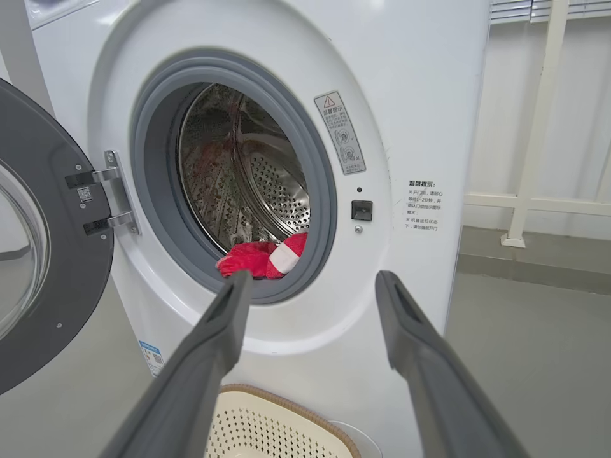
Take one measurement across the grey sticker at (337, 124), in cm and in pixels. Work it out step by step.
Real span: about 8.3 cm
Endpoints: (325, 94), (357, 172)
Apparent span = sqrt((357 - 325)^2 + (172 - 94)^2) = 84 px
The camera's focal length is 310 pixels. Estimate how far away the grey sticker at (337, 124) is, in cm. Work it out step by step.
Depth = focal length * real span / apparent span = 310 * 8.3 / 84 = 30.6 cm
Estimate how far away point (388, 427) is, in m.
0.439
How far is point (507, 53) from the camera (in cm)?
102.1
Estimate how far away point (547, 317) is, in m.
0.869
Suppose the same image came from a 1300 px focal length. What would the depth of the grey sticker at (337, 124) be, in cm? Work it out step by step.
Depth = focal length * real span / apparent span = 1300 * 8.3 / 84 = 128.5 cm
